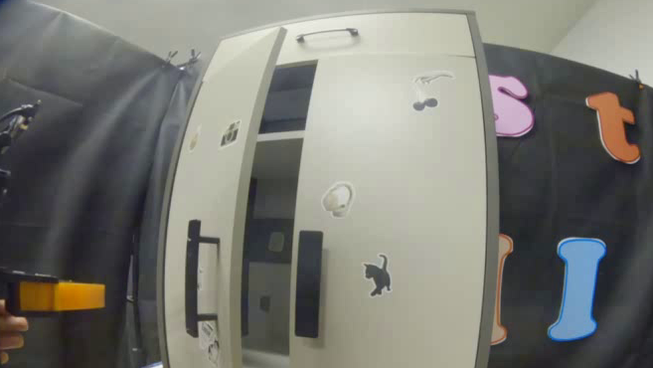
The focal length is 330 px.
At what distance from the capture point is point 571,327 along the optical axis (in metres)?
0.585

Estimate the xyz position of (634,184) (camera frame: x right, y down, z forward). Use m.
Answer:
(0.904, -0.078, 0.633)

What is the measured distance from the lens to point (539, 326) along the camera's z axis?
616 millimetres

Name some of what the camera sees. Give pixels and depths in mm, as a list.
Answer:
- pale cabinet (388, 41): 545 mm

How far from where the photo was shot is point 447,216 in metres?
0.387

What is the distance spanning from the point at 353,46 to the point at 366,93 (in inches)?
6.38

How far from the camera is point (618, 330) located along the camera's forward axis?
526 millimetres

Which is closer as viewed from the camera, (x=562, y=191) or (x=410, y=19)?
(x=410, y=19)

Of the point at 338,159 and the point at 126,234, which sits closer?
the point at 338,159

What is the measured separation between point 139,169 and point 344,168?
996mm

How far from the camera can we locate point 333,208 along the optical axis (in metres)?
0.428

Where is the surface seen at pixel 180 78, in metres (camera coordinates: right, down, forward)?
(-0.633, -0.550, 1.212)

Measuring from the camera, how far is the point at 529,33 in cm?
188.1

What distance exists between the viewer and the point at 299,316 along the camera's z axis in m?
0.366

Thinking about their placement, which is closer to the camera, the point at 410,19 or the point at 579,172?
the point at 410,19

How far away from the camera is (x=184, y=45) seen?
4.028ft

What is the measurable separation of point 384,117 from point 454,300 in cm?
30.6

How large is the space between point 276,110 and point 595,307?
3.452 ft
